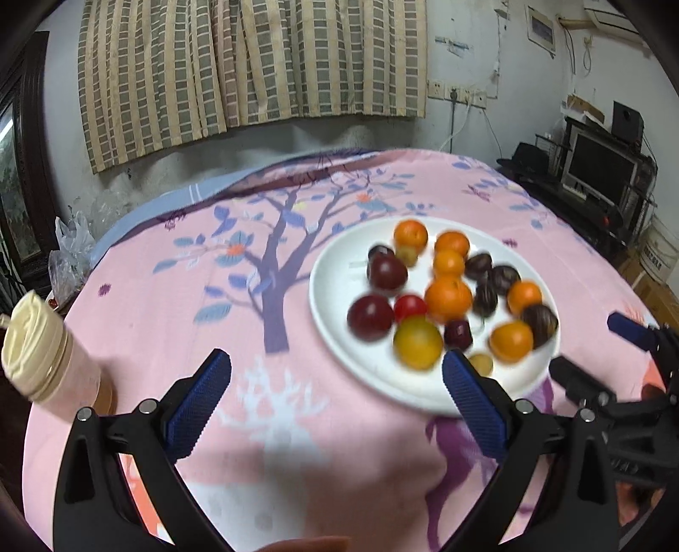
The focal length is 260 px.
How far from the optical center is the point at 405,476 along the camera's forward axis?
136 mm

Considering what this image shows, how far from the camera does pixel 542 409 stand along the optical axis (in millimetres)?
153

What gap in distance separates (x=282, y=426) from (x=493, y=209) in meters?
0.485

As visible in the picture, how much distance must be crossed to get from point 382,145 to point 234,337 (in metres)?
1.051

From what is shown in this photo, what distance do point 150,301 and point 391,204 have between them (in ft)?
1.279

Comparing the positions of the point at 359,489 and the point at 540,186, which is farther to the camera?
the point at 540,186

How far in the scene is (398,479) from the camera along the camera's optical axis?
135mm

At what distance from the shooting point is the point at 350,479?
0.451 feet

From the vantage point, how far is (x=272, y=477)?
0.138m

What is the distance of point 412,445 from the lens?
0.153 meters

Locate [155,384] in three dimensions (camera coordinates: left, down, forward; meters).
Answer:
(0.166, 0.096, 0.184)

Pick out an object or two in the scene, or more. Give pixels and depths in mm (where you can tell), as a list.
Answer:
- plate (335,271): 267 mm
- cream lid (38,352)

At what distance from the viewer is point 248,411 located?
0.578ft

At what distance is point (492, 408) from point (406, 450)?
0.118 meters

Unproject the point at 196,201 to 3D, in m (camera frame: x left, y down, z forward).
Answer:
(0.251, -0.141, 0.407)

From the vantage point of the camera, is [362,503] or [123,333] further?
[123,333]

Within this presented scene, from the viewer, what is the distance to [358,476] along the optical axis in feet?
0.456
